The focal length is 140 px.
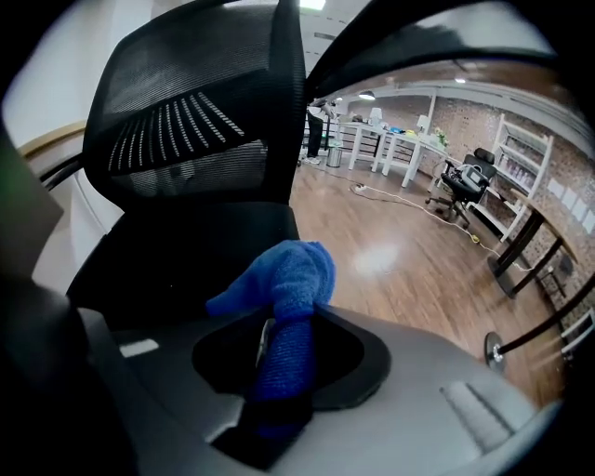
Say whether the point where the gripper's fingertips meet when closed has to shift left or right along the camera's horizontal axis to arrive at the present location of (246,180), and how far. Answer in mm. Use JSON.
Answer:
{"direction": "left", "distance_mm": 81}

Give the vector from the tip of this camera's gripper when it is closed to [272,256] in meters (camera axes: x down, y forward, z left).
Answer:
(-0.033, 0.017, 0.013)

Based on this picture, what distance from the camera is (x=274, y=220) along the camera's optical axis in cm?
24.0

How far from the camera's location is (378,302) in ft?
1.857

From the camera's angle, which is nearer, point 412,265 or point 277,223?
point 277,223

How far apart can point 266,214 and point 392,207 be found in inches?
58.75

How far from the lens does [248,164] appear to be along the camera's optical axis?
0.681 feet

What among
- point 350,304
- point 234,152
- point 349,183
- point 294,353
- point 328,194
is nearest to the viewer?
point 294,353

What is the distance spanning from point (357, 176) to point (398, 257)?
1.536 meters

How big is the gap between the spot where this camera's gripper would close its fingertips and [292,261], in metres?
0.032

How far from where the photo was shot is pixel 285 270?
4.38 inches

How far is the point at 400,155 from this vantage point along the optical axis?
2708mm

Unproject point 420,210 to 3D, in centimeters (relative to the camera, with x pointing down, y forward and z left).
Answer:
(-27.7, 130.7, -145.9)

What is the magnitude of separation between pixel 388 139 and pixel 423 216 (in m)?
2.044

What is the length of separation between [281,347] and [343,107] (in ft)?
14.430

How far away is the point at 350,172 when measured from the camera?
2024mm

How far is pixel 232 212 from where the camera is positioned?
0.251m

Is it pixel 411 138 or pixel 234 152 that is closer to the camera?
pixel 234 152

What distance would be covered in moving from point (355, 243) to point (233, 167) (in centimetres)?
83.4

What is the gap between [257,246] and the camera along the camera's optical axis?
199 mm

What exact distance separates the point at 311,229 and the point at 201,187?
2.534 feet

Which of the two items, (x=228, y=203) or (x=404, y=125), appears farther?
(x=404, y=125)

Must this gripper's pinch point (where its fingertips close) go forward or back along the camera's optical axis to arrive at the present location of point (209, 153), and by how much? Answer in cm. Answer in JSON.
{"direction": "forward", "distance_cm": 8.0}

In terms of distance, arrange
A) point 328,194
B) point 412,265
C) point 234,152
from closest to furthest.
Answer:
point 234,152 → point 412,265 → point 328,194

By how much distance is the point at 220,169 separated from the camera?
8.37 inches

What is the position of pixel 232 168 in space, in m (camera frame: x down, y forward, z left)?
(-0.111, 0.213, 0.106)

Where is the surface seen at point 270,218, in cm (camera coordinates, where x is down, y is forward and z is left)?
(-2.9, 24.5, 4.5)
